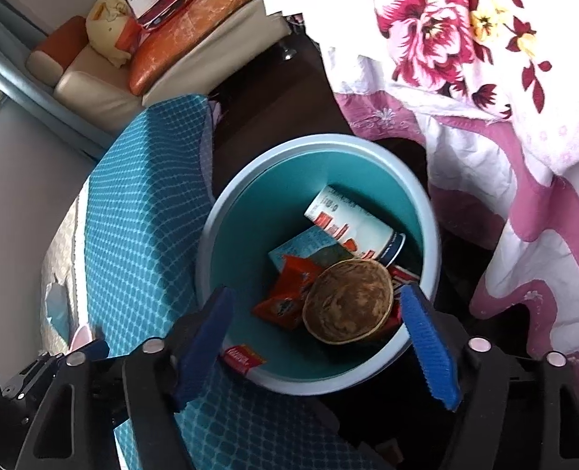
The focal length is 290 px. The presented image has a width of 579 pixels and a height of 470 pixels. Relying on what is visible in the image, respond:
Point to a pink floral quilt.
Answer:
(557,109)

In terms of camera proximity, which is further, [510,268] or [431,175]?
[431,175]

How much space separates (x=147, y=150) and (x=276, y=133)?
714 millimetres

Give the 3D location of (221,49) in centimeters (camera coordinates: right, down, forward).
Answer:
(-27.1, -68.0, 89.5)

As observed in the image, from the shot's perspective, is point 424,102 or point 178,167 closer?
point 424,102

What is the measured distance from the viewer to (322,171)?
1.012 ft

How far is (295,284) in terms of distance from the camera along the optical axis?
1.106ft

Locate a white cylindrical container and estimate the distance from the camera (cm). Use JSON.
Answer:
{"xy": [355, 227], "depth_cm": 30.9}

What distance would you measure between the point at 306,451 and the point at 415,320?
21.7 centimetres

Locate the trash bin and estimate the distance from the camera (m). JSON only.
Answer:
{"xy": [323, 156], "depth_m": 0.283}

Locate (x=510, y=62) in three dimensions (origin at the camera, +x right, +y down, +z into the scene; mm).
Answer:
(123, -97, 104)

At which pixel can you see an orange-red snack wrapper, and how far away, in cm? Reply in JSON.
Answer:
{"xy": [287, 292], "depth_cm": 33.8}

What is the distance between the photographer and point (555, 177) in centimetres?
12.4

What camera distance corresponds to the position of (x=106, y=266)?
0.32 meters

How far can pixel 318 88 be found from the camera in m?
0.97

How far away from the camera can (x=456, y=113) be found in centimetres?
19.9

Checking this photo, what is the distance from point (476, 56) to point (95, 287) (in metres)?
0.47

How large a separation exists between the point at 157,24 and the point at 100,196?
1039 mm

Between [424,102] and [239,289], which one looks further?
[239,289]

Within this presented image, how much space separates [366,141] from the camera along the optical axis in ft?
0.79

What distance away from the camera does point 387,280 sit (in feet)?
0.95

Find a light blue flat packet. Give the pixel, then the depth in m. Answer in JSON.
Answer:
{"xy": [304, 248], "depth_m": 0.357}
